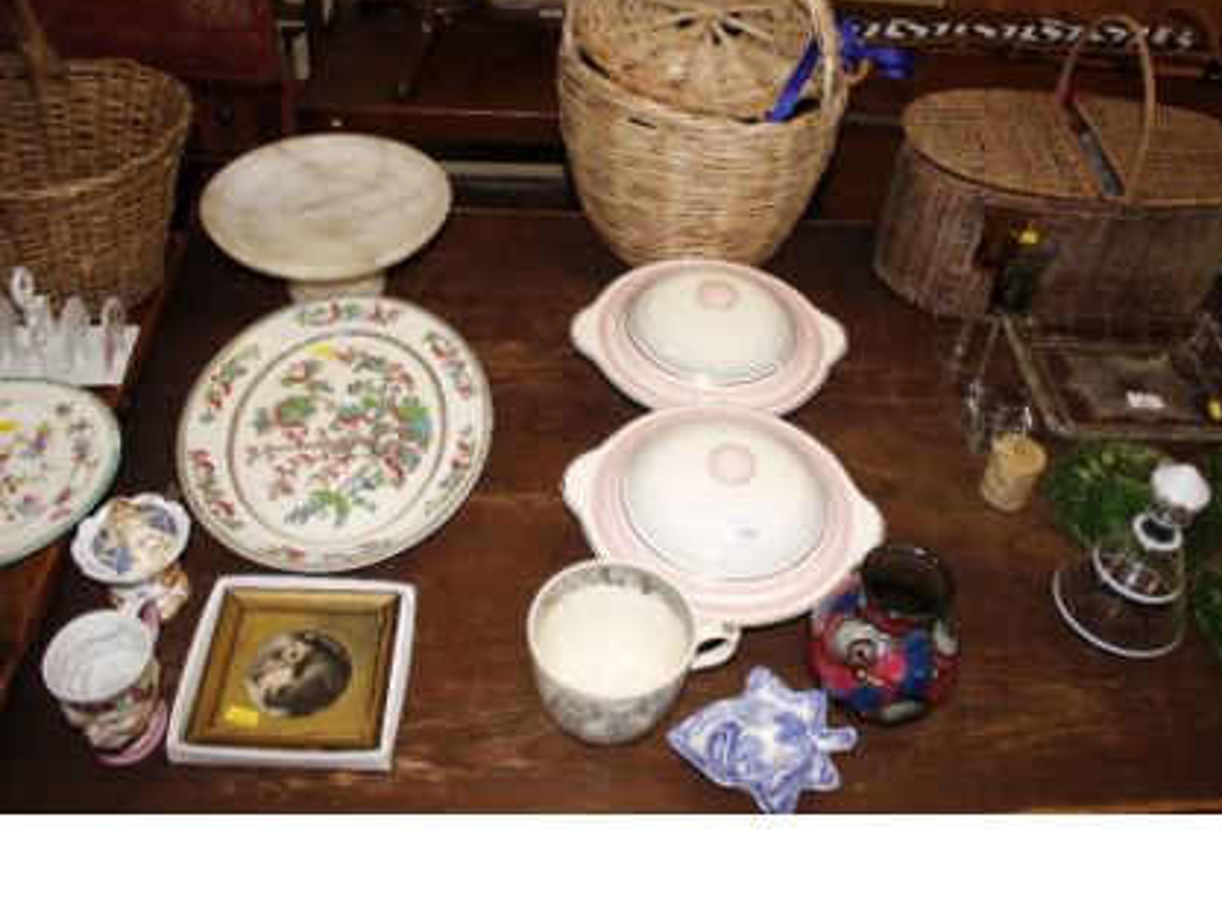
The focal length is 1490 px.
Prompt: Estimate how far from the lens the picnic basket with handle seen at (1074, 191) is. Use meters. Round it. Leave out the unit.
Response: 1.51

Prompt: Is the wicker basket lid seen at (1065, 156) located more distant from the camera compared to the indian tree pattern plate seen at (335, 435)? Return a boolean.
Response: true

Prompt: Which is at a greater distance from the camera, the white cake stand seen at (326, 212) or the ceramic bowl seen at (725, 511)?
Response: white cake stand

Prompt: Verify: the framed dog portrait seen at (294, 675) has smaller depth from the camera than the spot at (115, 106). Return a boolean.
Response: true

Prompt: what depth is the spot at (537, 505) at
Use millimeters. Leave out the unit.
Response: 1347

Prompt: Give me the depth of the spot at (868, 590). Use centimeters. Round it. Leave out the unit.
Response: 120

